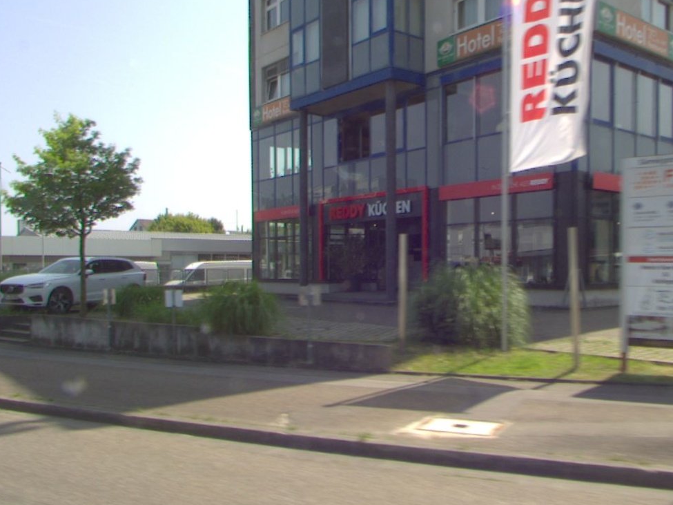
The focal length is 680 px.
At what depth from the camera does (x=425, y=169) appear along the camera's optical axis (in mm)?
22951

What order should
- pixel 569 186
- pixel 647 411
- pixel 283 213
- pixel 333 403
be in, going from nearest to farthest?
pixel 647 411, pixel 333 403, pixel 569 186, pixel 283 213

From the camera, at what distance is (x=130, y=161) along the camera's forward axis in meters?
17.6

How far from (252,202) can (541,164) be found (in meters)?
23.4

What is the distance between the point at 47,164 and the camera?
52.7ft

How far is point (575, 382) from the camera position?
8.67m

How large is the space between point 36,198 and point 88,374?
6.56m

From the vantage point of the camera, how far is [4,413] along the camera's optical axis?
878 centimetres

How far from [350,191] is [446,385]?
59.5 ft

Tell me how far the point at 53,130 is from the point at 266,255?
16.1 m

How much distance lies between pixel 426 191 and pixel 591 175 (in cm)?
599

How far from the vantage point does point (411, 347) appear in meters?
11.2

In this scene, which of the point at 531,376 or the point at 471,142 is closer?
the point at 531,376

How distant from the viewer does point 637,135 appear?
1971 centimetres

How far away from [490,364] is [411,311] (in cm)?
240

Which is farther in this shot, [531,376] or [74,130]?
[74,130]

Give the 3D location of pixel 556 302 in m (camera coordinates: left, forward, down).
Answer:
(-6.21, 18.47, 1.35)

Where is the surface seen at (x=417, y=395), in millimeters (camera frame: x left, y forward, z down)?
(-1007, 8222, 1689)

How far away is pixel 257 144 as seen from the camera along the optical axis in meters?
32.6

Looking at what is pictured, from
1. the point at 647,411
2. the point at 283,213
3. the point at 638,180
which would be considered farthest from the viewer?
the point at 283,213

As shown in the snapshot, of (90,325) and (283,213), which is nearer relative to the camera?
(90,325)

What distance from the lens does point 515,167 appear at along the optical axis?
1092 centimetres

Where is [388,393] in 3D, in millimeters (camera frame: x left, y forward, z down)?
(-663, 8444, 1701)
